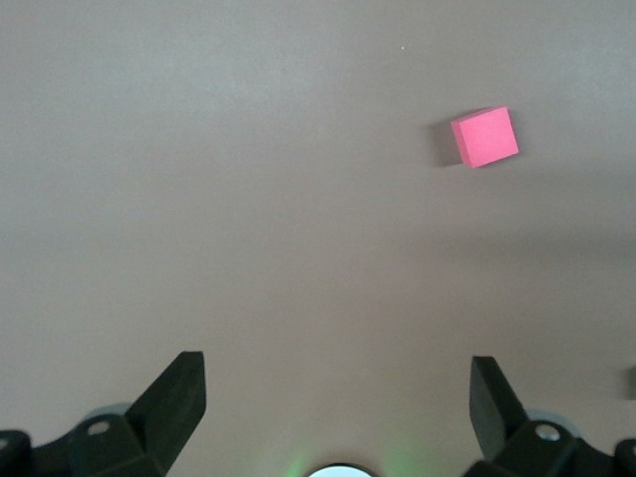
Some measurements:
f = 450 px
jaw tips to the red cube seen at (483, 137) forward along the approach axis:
40cm
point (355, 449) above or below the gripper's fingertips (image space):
below
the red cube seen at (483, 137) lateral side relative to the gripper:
right
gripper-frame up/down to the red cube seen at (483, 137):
12cm up
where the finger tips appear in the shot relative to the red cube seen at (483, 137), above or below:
below
